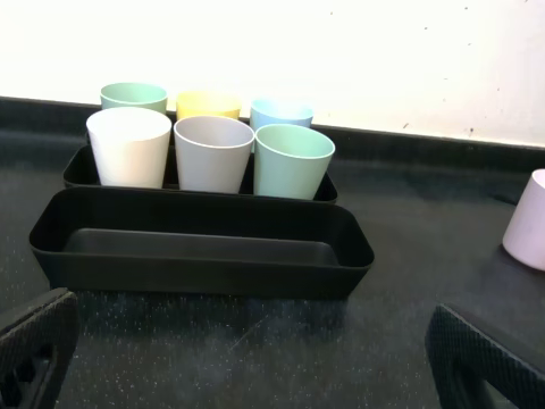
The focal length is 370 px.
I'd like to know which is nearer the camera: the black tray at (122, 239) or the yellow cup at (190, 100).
The closer one is the black tray.

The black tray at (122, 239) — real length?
It comes to about 260 millimetres.

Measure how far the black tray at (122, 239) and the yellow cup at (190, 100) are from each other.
approx 184 millimetres

